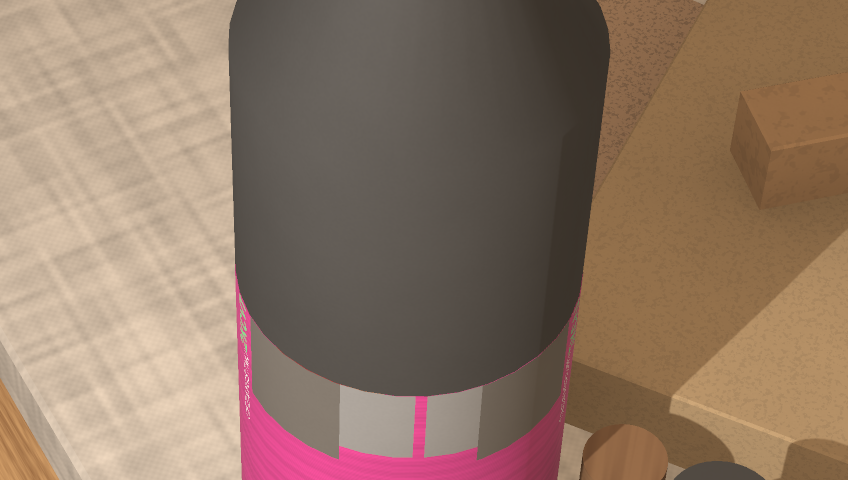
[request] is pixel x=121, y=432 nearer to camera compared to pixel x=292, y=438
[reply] no
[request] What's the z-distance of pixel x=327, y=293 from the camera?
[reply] roughly 58.9 cm
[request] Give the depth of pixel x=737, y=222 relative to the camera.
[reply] roughly 76.0 cm
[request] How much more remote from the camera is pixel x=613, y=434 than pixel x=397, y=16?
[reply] roughly 15.3 cm
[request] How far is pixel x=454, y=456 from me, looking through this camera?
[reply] roughly 63.1 cm
